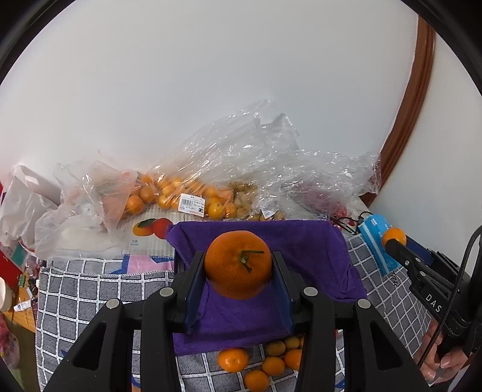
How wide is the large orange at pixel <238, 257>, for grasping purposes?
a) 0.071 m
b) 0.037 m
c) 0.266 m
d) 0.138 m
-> b)
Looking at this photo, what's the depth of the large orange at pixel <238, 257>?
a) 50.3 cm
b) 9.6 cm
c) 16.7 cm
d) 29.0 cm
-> b)
